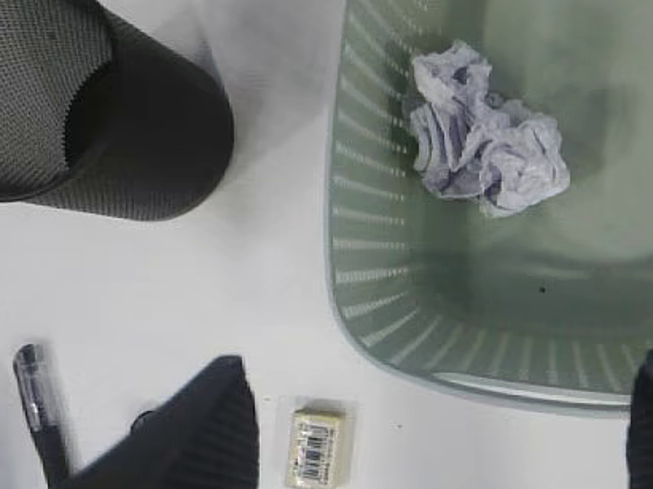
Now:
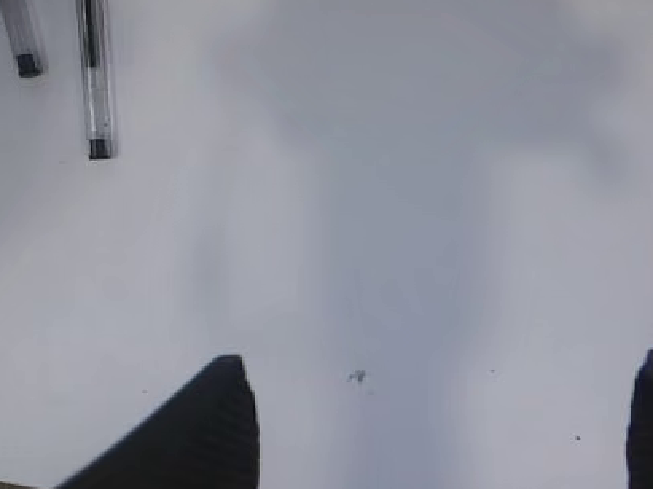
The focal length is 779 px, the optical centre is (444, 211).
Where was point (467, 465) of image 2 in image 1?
out of view
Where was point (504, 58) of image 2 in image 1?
out of view
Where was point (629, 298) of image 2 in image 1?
out of view
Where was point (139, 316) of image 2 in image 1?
out of view
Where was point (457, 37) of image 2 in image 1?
out of view
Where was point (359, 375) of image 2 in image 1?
out of view
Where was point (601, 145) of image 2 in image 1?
out of view
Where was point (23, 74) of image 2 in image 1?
out of view
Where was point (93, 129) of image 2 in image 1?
out of view
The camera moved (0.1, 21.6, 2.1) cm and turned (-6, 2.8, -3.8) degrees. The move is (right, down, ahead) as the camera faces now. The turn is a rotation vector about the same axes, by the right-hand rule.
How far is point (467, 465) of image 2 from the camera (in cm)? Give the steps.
Same point in image 1: out of view, so can't triangulate
Estimated depth ≈ 32.7 cm
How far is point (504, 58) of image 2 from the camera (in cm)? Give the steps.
Same point in image 1: out of view, so can't triangulate
Estimated depth ≈ 32.4 cm
